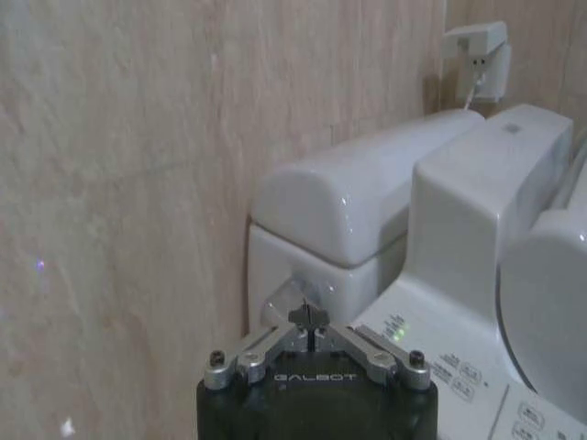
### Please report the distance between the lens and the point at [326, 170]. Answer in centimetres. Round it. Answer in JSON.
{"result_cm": 29}

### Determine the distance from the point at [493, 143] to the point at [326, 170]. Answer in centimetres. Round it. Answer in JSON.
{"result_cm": 17}

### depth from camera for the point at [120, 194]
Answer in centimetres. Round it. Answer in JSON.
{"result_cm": 27}

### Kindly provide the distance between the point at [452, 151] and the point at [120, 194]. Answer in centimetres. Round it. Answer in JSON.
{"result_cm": 30}

